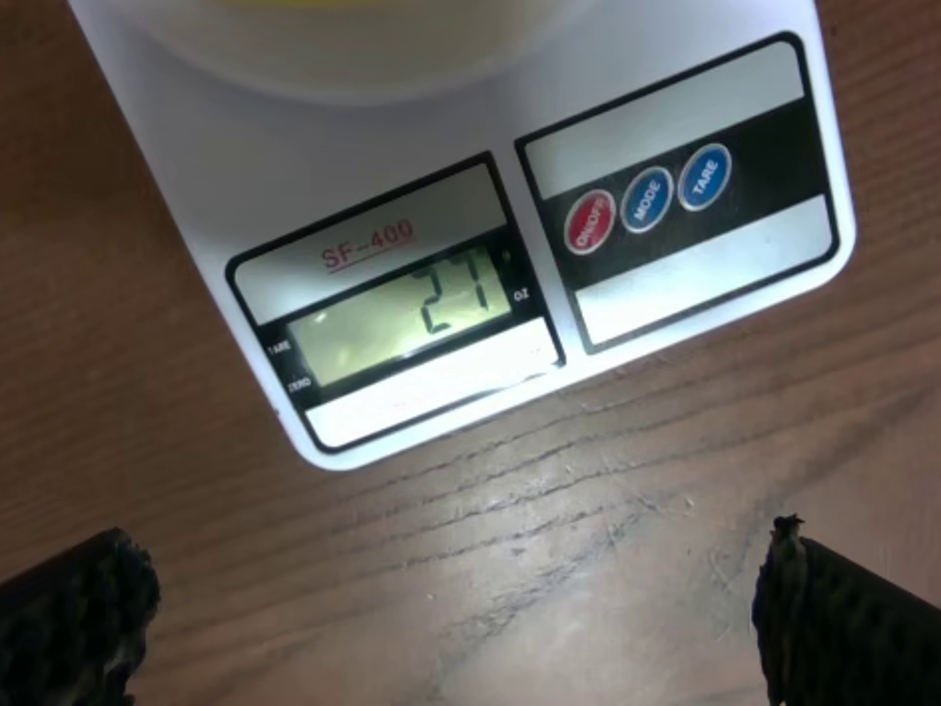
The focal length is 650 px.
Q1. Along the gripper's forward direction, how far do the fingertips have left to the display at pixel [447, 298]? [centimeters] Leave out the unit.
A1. 7.5

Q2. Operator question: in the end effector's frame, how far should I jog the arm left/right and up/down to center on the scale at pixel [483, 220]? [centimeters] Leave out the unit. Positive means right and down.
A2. [0.6, -3.2]

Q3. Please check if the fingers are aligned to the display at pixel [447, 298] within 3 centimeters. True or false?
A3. True.

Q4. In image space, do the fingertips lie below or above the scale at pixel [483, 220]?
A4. Below.

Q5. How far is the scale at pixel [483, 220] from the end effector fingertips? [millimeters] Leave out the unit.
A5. 85

